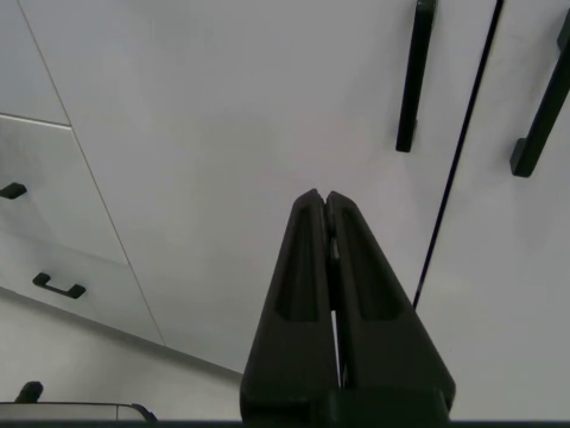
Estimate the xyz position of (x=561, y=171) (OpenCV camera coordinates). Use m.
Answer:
(0.168, -0.026, 0.228)

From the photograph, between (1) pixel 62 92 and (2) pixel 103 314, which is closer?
(1) pixel 62 92

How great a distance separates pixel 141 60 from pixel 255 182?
0.14 metres

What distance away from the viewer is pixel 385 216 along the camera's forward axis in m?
0.31

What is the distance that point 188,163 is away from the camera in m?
0.38

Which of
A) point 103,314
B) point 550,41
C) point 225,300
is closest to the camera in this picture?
point 550,41

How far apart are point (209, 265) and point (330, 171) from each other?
9.07 inches

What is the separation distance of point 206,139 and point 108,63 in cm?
10.7

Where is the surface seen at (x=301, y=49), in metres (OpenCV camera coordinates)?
(0.012, -0.109, 0.259)

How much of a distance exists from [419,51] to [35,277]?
77.1 cm

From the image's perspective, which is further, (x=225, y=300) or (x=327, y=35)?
(x=225, y=300)

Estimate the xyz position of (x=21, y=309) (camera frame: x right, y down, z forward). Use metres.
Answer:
(-0.588, 0.215, 0.891)

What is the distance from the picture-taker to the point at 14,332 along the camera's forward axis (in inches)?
33.44

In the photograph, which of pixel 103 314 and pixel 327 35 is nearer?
pixel 327 35

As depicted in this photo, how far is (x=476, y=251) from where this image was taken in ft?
0.94

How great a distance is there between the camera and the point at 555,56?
0.20 meters

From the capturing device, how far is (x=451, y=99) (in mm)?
229

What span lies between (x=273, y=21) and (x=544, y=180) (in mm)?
200

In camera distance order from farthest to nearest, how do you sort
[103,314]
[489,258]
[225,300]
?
1. [103,314]
2. [225,300]
3. [489,258]

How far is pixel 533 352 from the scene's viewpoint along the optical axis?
0.33 meters

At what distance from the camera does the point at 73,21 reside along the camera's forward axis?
0.33 meters

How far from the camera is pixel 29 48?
37.5 centimetres

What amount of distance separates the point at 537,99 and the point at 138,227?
430 mm
